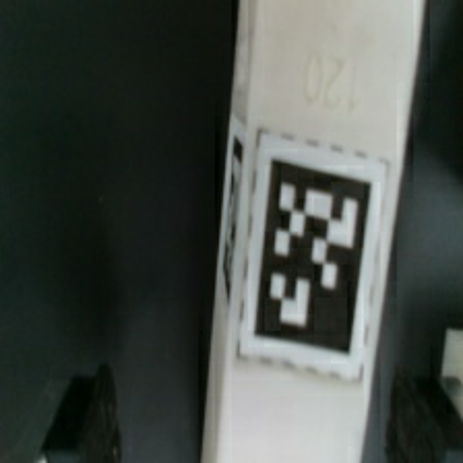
Operator: Not the length, the width: how wide is the black-and-white square tag located at column 317, row 211? Tell me briefly.
Robot: That'd be about 0.024 m.
Operator: What's the depth of the black-and-white square tag located at column 317, row 211 in this frame? Tell me briefly.
Robot: I'd say 0.061 m.
